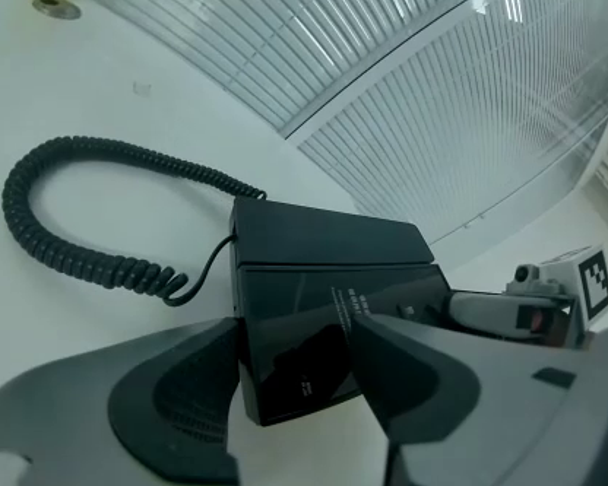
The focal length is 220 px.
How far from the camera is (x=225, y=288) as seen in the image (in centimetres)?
15.9

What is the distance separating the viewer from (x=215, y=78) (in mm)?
315

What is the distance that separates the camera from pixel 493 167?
28.08 inches

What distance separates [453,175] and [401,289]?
2.669ft

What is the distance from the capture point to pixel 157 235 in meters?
0.128

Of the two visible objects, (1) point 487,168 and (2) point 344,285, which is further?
(1) point 487,168

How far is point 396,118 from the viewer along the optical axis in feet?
1.544

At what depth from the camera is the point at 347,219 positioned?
0.132m

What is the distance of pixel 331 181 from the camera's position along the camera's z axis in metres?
0.531

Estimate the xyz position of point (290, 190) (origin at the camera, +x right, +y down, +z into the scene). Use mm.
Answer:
(-21, -80, 327)

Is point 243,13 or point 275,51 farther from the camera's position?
point 275,51

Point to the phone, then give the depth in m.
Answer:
(326, 276), 0.112 m

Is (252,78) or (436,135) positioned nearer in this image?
(252,78)

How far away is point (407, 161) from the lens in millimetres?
606

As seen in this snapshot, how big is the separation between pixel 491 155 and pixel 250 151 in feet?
2.921

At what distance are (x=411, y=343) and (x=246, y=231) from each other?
0.084 meters

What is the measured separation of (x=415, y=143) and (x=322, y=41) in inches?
15.37

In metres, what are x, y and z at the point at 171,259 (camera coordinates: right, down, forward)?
(-0.085, 0.012, 0.130)
